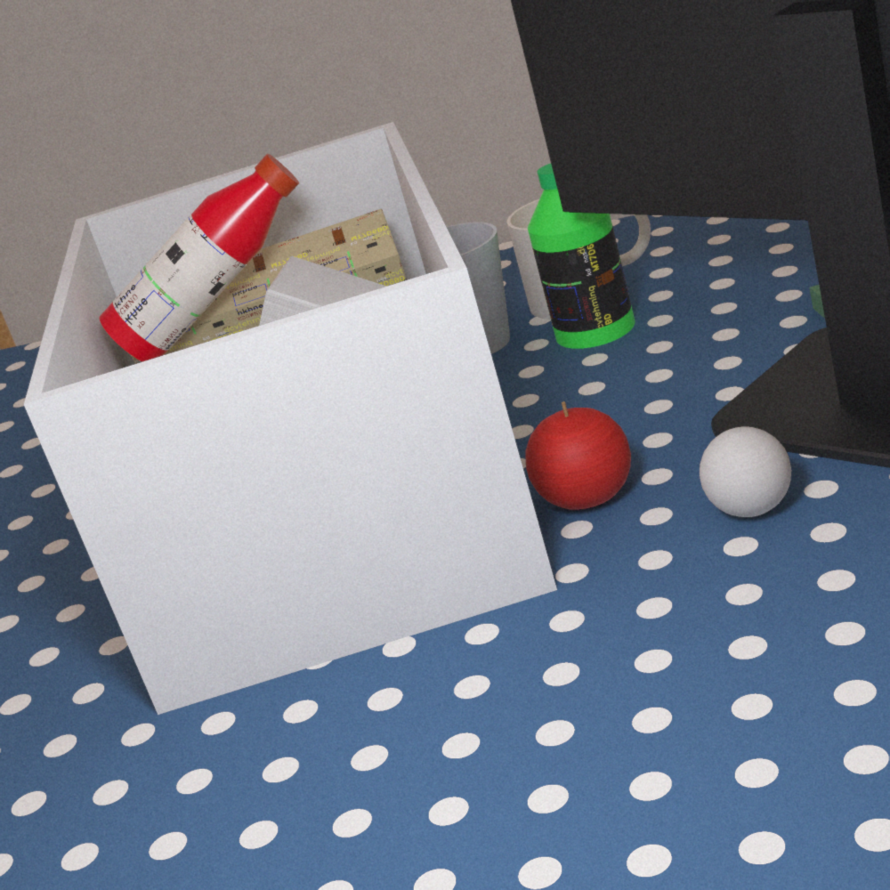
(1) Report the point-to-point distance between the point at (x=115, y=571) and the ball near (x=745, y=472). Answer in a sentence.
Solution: Between the point at (x=115, y=571) and the ball near (x=745, y=472), the distance is 38.5 centimeters.
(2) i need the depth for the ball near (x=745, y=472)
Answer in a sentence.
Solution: The z-distance from the camera to the ball near (x=745, y=472) is 94.8 centimeters.
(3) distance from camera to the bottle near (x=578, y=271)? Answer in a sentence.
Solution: The image puts the bottle near (x=578, y=271) at a depth of 125.2 centimeters.
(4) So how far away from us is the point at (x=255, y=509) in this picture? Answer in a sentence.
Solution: The distance between the lens and the point at (x=255, y=509) is 91.6 centimeters.
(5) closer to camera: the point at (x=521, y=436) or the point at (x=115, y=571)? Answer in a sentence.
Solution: Out of the point at (x=521, y=436) and the point at (x=115, y=571), closest to the camera is the point at (x=115, y=571).
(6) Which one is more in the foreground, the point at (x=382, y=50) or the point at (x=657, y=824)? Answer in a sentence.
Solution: Comparing how far the point at (x=382, y=50) and the point at (x=657, y=824) are from the camera, the nearer is the point at (x=657, y=824).
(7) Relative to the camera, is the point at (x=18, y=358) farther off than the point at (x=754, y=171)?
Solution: yes
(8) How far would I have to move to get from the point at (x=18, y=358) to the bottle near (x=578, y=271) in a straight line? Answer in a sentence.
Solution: Measured point to point, the point at (x=18, y=358) and the bottle near (x=578, y=271) are 70.1 centimeters apart.
